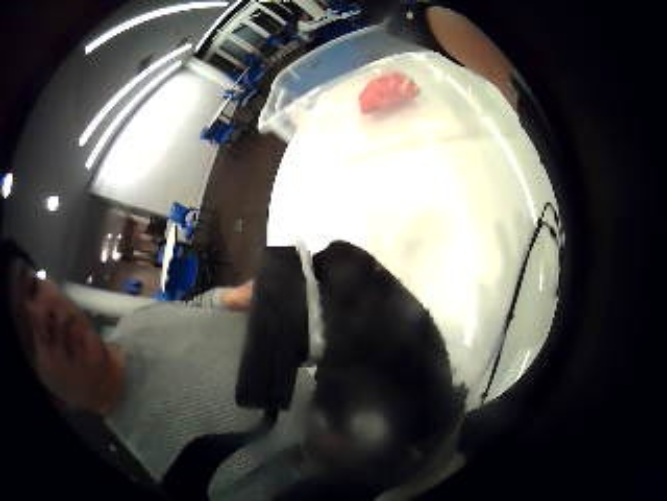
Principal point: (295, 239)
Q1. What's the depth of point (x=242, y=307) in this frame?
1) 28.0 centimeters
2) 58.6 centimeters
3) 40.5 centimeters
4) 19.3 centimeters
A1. 3)

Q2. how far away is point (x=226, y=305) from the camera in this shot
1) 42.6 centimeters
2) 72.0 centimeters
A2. 1)

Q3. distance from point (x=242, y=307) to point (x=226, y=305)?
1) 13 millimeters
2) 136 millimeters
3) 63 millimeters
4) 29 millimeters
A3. 3)

